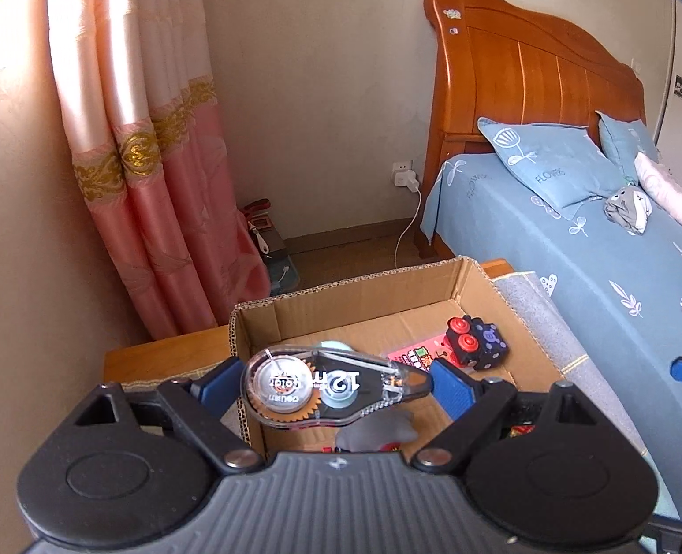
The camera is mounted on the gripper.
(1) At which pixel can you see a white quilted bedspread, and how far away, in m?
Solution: I can't answer that: there isn't a white quilted bedspread in the photo.
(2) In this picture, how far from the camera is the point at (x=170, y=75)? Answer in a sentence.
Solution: The photo places the point at (x=170, y=75) at a depth of 0.352 meters.
